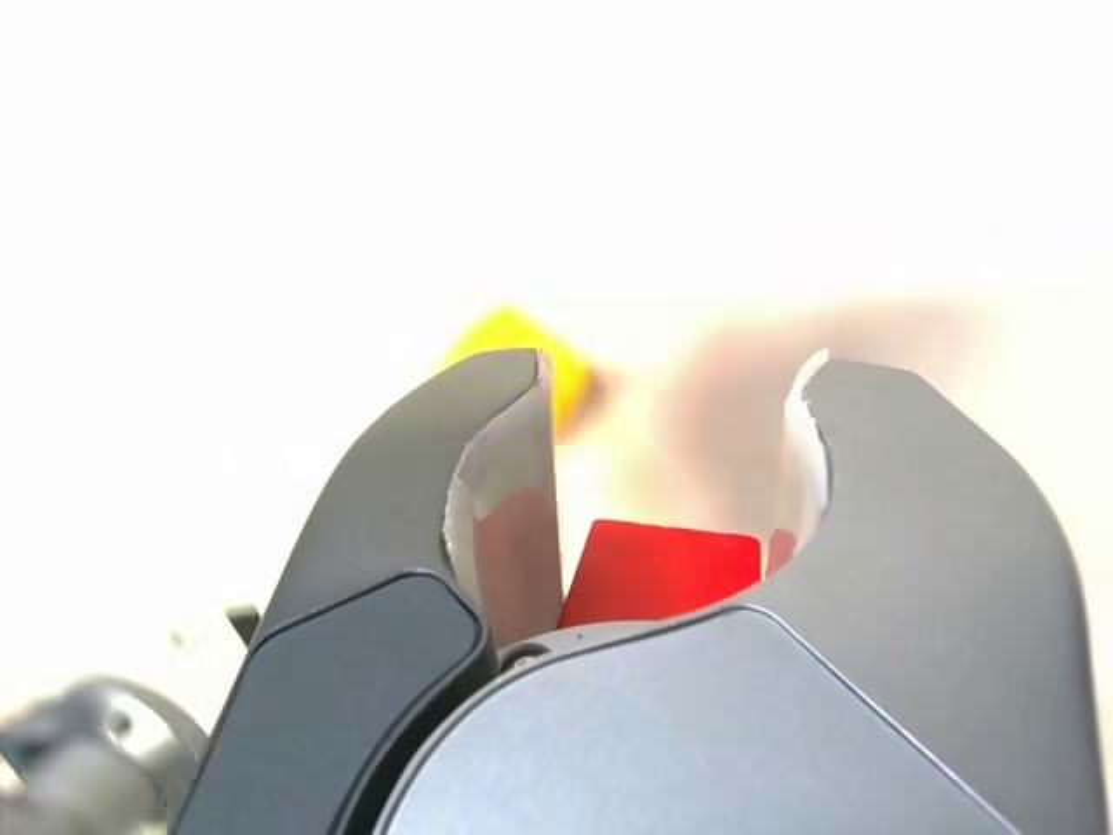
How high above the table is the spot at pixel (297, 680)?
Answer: 17.4 centimeters
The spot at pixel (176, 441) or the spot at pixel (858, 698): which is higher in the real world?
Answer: the spot at pixel (858, 698)
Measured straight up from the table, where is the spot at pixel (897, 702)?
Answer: 17.1 centimeters
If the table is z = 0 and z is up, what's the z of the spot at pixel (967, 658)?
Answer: 16.6 centimeters
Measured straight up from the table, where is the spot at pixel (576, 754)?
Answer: 17.9 centimeters
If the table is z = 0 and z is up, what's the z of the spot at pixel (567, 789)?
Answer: 18.1 centimeters
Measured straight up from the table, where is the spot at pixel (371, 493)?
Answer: 14.9 centimeters
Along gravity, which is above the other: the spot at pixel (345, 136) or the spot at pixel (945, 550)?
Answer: the spot at pixel (945, 550)
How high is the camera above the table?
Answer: 21.6 centimeters
